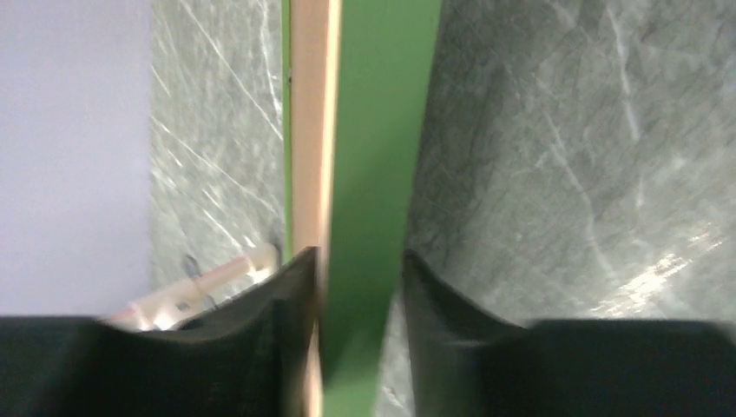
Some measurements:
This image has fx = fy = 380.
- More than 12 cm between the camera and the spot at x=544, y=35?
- yes
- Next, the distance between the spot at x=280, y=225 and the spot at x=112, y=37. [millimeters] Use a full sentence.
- The distance from the spot at x=280, y=225 to the spot at x=112, y=37 is 348 mm.
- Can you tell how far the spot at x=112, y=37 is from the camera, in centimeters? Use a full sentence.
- The spot at x=112, y=37 appears at a camera distance of 51.2 cm.
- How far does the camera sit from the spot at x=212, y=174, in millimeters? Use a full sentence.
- The z-distance from the camera to the spot at x=212, y=174 is 566 mm.
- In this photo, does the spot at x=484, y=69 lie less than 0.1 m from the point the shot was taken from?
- no
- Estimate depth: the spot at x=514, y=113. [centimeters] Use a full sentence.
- From the viewpoint of this photo, the spot at x=514, y=113 is 27.3 cm away.
